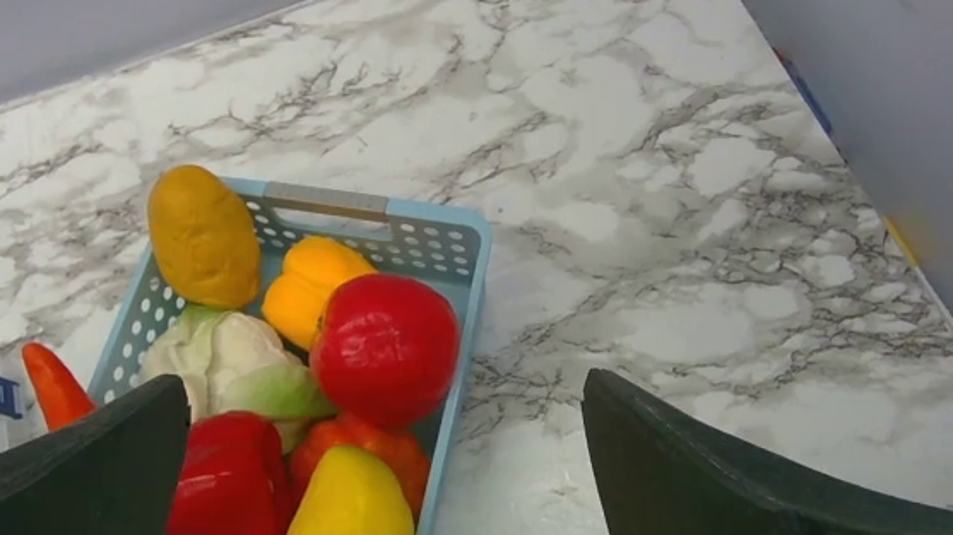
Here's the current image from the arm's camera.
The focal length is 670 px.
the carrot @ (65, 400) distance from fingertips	27cm
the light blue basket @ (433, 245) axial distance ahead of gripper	21cm
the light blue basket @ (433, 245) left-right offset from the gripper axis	right 2cm
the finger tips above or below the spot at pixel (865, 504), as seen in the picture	above
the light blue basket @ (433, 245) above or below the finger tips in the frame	above
